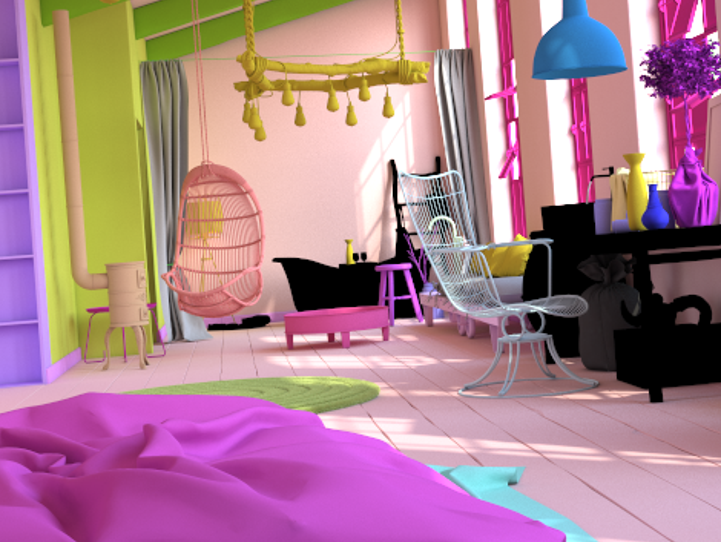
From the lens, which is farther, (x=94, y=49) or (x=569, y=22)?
(x=94, y=49)

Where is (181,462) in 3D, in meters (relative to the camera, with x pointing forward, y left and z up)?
(2.76, 0.36, -0.38)

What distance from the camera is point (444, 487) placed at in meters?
3.14

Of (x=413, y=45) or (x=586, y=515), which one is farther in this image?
(x=413, y=45)

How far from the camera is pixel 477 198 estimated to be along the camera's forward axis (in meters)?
13.7

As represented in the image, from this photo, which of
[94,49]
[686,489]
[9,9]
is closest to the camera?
[686,489]

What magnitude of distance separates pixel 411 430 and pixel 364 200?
9.53m

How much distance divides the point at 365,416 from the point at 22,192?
421 cm

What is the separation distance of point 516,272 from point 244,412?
7.15 meters

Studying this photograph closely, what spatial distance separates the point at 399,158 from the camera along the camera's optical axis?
51.1ft

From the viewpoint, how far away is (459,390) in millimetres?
7413

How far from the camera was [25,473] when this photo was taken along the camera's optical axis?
126 inches

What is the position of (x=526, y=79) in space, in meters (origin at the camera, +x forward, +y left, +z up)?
(11.44, -1.41, 1.63)

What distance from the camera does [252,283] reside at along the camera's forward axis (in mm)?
11838

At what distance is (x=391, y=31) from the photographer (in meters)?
15.5

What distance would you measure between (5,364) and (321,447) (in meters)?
7.30

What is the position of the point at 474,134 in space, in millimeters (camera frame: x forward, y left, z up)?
(13718, -1159, 1385)

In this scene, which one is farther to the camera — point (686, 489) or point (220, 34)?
point (220, 34)

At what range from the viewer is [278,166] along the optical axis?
15450 mm

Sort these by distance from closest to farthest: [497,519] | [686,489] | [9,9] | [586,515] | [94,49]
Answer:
[497,519], [586,515], [686,489], [9,9], [94,49]

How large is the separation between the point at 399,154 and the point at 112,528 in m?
13.2

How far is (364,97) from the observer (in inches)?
428

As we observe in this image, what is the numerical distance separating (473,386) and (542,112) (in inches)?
157
